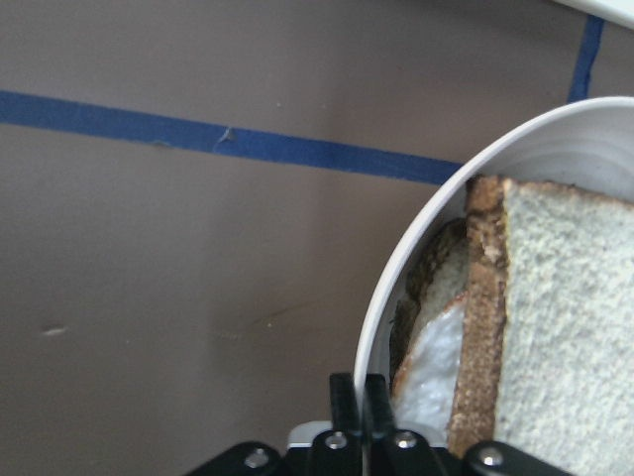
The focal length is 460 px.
(1) camera to the surface at (313, 458) distance pls
(in cm) Round it. Don't use digits.
Solution: Eleven centimetres
(2) How far does the surface at (456, 387) lie from the point of view of this shot, in cm? Round it. Don't use digits.
Solution: Sixteen centimetres
(3) How far is the surface at (164, 180) from where the picture was taken, in cm? Round it. Don't use digits.
Solution: Sixteen centimetres
(4) camera to the surface at (331, 94) distance pls
(in cm) Round it. Don't use digits.
Solution: Seventeen centimetres
(5) distance from the surface at (456, 387) to the surface at (593, 238), in cm? Round it. Don't use digits.
Solution: Seven centimetres
(6) Is the surface at (593, 238) or is the surface at (611, 42) the farther one from the camera?
Solution: The surface at (611, 42)
(7) What's the range from the camera to the surface at (319, 107), in cm? Round it. Don't use digits.
Solution: Seventeen centimetres
